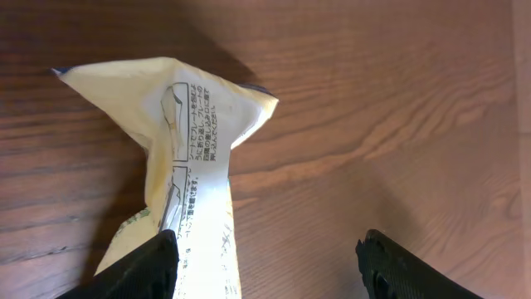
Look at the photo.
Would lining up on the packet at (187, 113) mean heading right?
No
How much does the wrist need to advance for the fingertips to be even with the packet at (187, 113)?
0.043 m in the pointing direction.
